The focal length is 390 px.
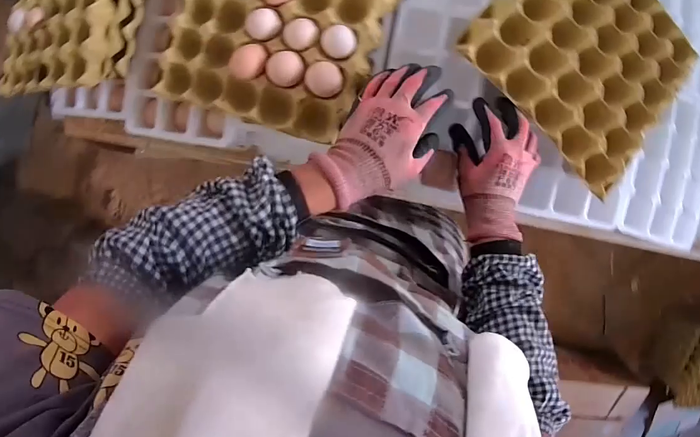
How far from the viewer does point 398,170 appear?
370mm

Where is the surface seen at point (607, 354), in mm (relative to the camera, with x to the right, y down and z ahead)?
(1031, 573, 1246)

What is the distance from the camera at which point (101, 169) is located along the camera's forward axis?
1.274 meters

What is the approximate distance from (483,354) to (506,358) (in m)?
0.016

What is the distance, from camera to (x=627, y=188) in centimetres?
44.9

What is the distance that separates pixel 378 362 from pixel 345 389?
0.029 meters

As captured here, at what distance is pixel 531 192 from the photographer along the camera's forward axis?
47.2 centimetres

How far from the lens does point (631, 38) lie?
36.9 cm

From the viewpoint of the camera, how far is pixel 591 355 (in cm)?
124.8

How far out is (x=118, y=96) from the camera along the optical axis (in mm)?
490

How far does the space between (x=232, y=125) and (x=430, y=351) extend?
1.322ft

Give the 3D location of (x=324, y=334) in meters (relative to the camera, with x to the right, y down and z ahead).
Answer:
(-0.013, 0.057, 0.185)

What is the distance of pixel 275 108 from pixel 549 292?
1.321m

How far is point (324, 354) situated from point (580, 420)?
1.360m

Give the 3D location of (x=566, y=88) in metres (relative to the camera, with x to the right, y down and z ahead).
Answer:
(0.265, -0.157, 0.402)

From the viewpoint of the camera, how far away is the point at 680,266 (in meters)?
1.157

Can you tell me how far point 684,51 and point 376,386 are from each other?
1.938 ft

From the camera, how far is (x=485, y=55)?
0.414m
